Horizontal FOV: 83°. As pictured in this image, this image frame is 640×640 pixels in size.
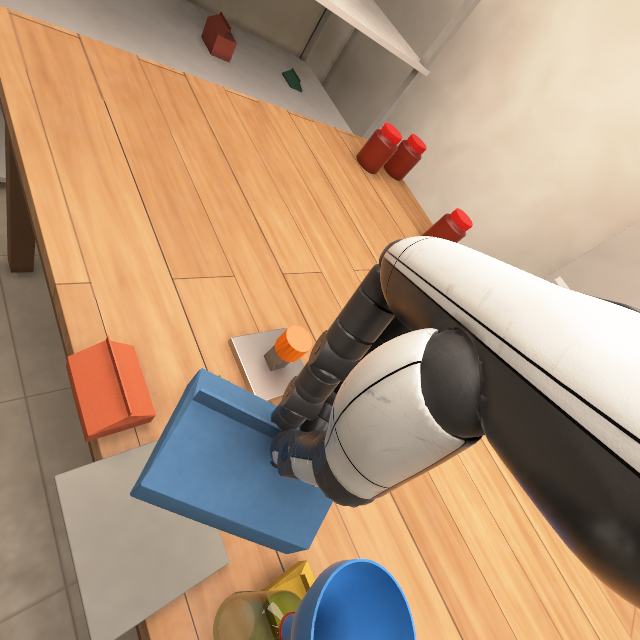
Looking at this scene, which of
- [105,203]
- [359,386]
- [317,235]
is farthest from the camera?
[317,235]

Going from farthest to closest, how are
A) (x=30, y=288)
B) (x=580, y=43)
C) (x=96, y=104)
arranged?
1. (x=580, y=43)
2. (x=30, y=288)
3. (x=96, y=104)

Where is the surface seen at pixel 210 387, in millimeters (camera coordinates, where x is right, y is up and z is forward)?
(-75, -46, 246)

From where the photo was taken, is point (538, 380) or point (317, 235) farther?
point (317, 235)

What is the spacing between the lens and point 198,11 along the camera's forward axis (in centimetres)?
203.3

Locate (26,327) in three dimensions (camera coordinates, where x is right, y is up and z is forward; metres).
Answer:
(-1.081, -0.028, 1.327)

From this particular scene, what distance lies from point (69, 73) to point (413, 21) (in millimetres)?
2428

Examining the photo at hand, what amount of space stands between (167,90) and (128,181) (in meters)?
0.440

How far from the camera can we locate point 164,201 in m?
0.807

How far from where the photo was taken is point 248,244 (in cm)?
89.2

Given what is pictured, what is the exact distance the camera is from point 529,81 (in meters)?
1.984

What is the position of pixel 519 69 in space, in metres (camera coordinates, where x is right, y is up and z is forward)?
(1.113, 1.398, 2.010)

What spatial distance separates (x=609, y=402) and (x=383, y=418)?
0.055m

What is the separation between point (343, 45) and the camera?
2.808 m

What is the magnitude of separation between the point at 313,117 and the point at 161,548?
2304 millimetres

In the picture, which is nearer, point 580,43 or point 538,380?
point 538,380

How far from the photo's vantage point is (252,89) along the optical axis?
6.282 feet

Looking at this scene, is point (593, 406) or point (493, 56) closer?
point (593, 406)

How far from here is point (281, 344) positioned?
0.656 meters

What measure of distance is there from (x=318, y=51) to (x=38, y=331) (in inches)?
107.78

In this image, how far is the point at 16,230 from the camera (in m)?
1.241

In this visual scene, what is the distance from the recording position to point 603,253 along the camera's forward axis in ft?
5.168

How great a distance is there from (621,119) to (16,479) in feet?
9.399
